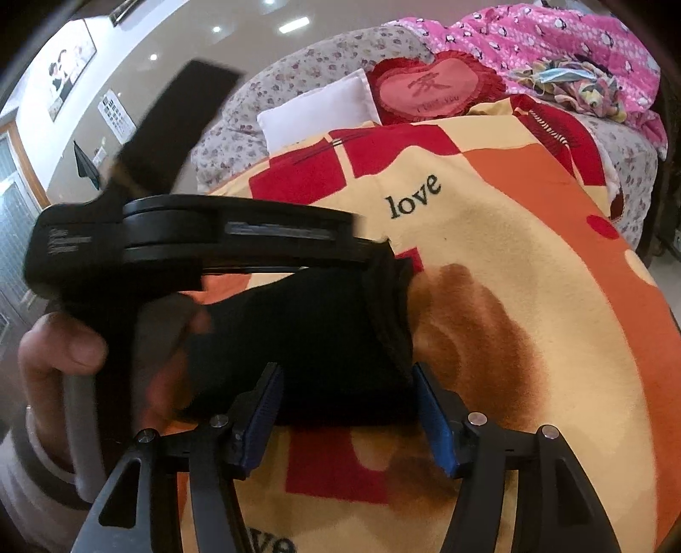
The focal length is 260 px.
(1) Estimate the distance between the camera and the red heart cushion. I need it in metres. Roughly is fine. Write "None" for anything that's not in the picture.
Solution: 0.55
(2) Is there a checked blanket in view?
Solution: Yes
(3) The point at [340, 467] and the white pillow near [319, 111]: how much farther off is the second one? I need it in metres. Roughly is fine. Write "None" for anything that's not in the picture.
Solution: 0.55
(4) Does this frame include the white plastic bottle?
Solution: No
(5) Range to the point at [418, 206]? I need it in metres. Roughly is fine.
Solution: 0.20
(6) How far away from the viewer does the point at [456, 351] sit? I need it in metres. Roughly is fine.
Solution: 0.13
